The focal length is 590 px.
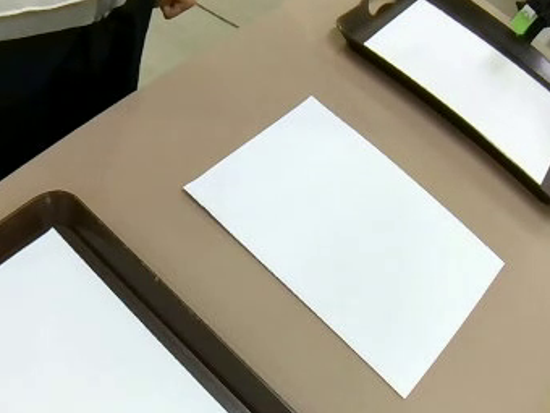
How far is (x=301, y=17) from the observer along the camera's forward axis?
2.591ft

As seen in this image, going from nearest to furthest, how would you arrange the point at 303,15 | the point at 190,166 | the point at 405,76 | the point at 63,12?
the point at 190,166, the point at 63,12, the point at 405,76, the point at 303,15

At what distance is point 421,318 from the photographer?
568 mm

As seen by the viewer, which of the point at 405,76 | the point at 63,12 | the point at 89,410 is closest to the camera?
the point at 89,410

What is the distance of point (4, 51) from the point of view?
0.64 meters

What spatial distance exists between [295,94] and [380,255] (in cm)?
22.3

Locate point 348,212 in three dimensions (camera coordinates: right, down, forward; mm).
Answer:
(78, 6, 617)

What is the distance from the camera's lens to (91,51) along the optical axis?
732 mm

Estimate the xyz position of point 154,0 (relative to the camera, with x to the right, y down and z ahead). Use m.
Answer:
(-0.173, -0.317, 0.845)

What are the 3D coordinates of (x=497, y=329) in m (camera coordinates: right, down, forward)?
(0.240, 0.123, 0.584)

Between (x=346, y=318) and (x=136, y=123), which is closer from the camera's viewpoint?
(x=346, y=318)

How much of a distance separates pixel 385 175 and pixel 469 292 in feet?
0.52

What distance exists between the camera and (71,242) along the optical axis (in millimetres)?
516

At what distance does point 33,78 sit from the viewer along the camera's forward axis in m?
0.70

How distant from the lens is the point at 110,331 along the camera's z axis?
0.48 metres

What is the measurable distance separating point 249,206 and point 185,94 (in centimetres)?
16.3

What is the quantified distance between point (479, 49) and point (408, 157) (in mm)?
294

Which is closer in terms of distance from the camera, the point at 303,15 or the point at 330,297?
the point at 330,297

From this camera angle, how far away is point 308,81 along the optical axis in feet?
2.35

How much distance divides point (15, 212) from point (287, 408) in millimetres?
298

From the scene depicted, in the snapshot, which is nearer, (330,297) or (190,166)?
(330,297)

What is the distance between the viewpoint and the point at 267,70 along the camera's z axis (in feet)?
2.33

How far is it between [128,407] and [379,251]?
29.7 centimetres
